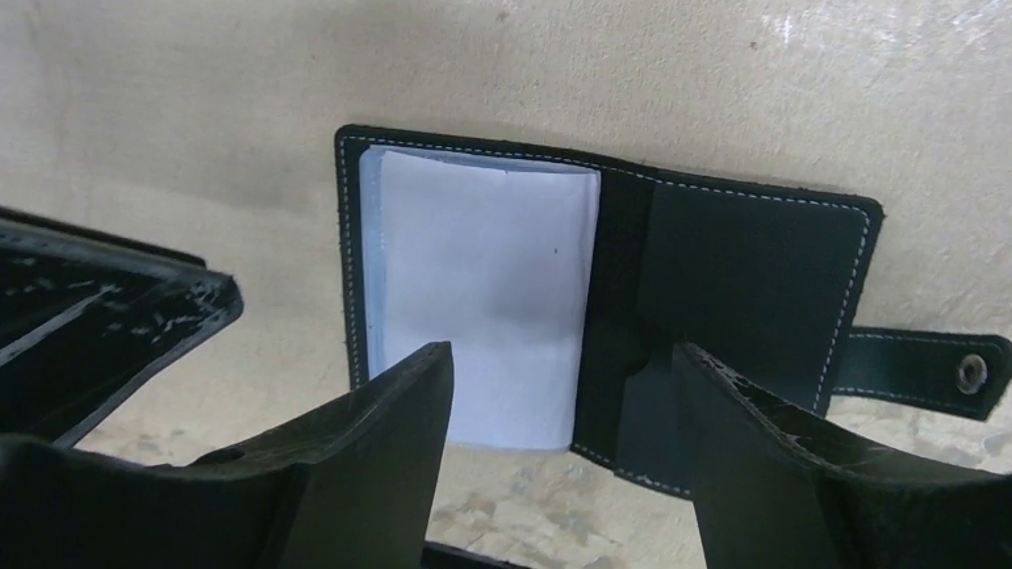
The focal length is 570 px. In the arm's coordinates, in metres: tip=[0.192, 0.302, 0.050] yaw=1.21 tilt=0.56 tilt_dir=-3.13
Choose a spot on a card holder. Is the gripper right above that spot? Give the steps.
Card holder: at (730, 259)
Going straight down, the gripper lands at: (583, 319)
Error right in the picture ≈ 0.042 m
Error up in the picture ≈ 0.024 m
Picture right, in the arm's axes = (cos(yaw), sin(yaw)) = (cos(1.21), sin(1.21)) = (0.353, 0.936)
Picture up, in the arm's axes = (-sin(yaw), cos(yaw)) = (-0.936, 0.353)
Move = error right · picture right + error up · picture up = 0.042 · (0.353, 0.936) + 0.024 · (-0.936, 0.353) = (-0.008, 0.048) m
Goal = tip + move = (0.192, 0.302) + (-0.008, 0.048) = (0.184, 0.350) m
Distance to move = √((-0.008)² + 0.048²) = 0.049 m
Lined up (within 0.02 m)? 0.049 ≥ 0.02, so no
